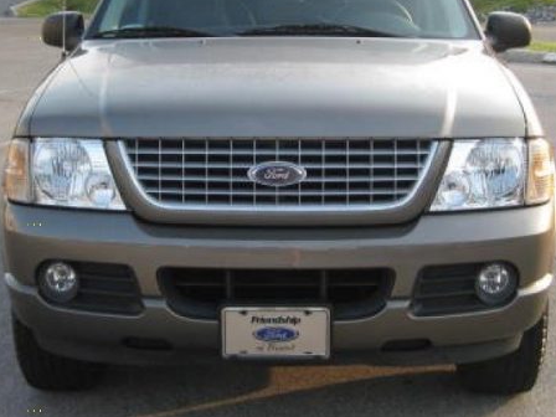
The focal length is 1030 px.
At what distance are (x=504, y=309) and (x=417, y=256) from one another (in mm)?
382

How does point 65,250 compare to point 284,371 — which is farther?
point 284,371

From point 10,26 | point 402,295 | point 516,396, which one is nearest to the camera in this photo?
point 402,295

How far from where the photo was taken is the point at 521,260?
134 inches

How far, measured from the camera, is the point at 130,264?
3.30 metres

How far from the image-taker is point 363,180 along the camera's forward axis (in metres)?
3.34

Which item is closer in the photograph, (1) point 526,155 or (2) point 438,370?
(1) point 526,155

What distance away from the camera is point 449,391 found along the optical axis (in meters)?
4.00

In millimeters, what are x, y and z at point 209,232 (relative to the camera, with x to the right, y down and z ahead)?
(-222, 77, 3313)

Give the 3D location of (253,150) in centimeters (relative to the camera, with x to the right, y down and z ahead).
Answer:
(-8, -19, 334)

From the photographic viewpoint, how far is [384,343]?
10.9 ft

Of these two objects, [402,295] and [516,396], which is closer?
[402,295]

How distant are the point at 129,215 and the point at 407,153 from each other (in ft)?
3.07

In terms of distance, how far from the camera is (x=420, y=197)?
10.9ft

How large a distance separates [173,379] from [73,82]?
1231 mm

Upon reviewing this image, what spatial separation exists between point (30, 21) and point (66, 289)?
1104 inches

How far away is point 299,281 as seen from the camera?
3341mm

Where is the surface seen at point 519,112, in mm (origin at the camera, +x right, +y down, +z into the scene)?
(842, -336, 3574)

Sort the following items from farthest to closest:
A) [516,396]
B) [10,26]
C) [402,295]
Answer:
1. [10,26]
2. [516,396]
3. [402,295]

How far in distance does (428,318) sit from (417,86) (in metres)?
0.83

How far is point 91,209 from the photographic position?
3.42 meters

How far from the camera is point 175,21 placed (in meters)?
4.62

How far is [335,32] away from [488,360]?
1.60 meters
